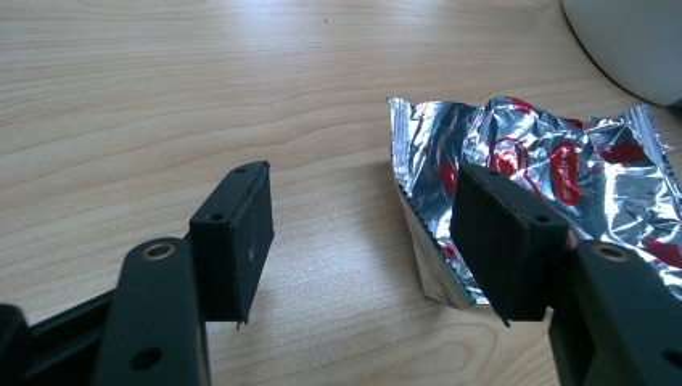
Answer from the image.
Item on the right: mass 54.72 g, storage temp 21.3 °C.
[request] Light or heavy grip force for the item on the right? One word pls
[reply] Light
[request] Where along the depth axis is pixel (547, 123), counting from the camera? A rough figure will do.
[reply] 17cm
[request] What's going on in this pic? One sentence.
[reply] Two black gripper jaws are open over a light wood-grain surface, with the right one in front of a crinkled silver and red foil packet.
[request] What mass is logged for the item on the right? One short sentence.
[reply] Its logged mass is 54.72 g.
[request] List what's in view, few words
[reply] black gripper jaws, silver-red foil packet, wood-grain surface, pale rounded object
